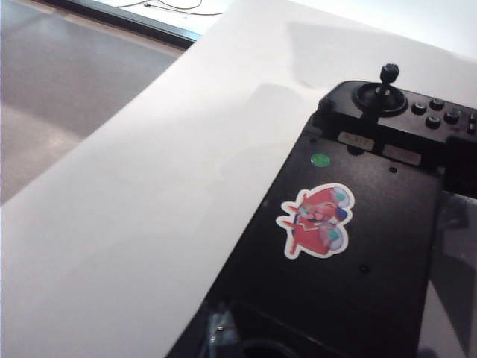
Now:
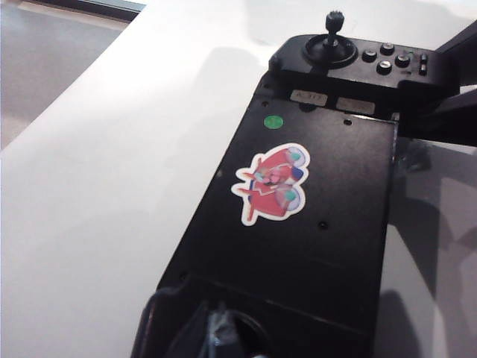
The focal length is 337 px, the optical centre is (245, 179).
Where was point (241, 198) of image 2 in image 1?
[284, 230]
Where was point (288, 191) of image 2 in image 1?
[331, 230]
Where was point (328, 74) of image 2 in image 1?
[378, 122]
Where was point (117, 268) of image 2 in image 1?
[155, 287]
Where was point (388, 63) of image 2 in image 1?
[437, 118]
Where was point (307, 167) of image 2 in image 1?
[351, 209]
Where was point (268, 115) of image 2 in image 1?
[315, 153]
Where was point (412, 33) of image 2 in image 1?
[453, 89]
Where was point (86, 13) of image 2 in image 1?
[128, 32]
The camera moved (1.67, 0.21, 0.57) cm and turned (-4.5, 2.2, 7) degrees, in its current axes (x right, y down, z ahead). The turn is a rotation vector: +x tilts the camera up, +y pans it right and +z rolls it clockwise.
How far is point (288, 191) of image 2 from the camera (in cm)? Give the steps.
Same point in image 1: (331, 230)
Lens distortion: small
Without the rotation = (331, 230) rotated by (4.5, -2.2, -7) degrees = (321, 193)
Parallax in x = 321 - 288 = 33 px
Pixels from centre = 321 - 245 = 76 px
Depth = (focal length * move right - pixels from centre * move ahead) / parallax = (337 * 1.67 - 76 * 0.57) / 33 = (562.79 - 43.32) / 33 = 519.47 / 33 = 15.7 cm
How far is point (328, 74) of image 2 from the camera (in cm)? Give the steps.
Same point in image 1: (378, 122)
Lens distortion: small
Without the rotation = (378, 122) rotated by (4.5, -2.2, -7) degrees = (356, 80)
Parallax in x = 356 - 328 = 28 px
Pixels from centre = 356 - 245 = 111 px
Depth = (focal length * move right - pixels from centre * move ahead) / parallax = (337 * 1.67 - 111 * 0.57) / 28 = (562.79 - 63.27) / 28 = 499.52 / 28 = 17.8 cm
